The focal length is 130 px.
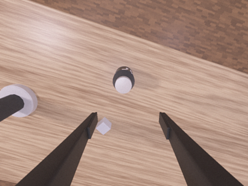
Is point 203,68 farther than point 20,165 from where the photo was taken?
No

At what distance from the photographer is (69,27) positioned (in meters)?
0.30

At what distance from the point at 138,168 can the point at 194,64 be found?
0.36 meters

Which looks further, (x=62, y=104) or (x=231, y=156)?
(x=231, y=156)

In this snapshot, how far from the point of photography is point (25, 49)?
1.047 ft

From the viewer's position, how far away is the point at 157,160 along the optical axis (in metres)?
0.42

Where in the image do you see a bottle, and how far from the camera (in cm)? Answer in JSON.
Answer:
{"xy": [123, 81], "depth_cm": 23.3}

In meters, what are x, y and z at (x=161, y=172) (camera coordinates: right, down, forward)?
(0.126, 0.264, 0.436)

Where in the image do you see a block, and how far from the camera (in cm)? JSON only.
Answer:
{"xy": [103, 126], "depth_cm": 35.1}

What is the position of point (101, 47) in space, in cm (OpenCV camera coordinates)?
(-5.6, -11.0, 31.6)

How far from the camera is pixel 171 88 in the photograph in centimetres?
34.6

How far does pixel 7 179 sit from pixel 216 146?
0.70m

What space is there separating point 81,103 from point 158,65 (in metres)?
0.23

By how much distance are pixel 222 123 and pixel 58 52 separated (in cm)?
48.7

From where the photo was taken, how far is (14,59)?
326 mm

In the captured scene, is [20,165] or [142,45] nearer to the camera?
[142,45]

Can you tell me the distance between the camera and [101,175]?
443mm

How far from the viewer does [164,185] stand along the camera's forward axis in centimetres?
45.4

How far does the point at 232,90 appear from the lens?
0.35m
